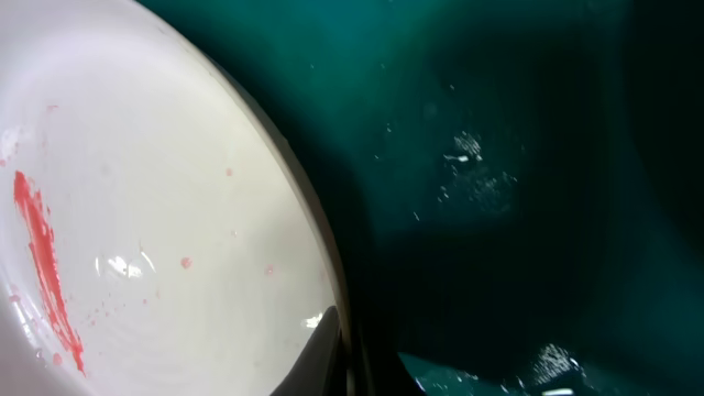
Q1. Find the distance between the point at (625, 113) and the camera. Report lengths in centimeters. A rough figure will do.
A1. about 6 cm

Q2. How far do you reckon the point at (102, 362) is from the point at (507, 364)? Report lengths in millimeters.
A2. about 146 mm

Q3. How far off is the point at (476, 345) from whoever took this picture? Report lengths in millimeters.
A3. about 86 mm

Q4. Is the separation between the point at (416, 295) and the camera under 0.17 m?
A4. yes

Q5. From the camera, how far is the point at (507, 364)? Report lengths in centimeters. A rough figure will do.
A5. about 8 cm

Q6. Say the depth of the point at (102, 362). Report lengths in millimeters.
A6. about 137 mm

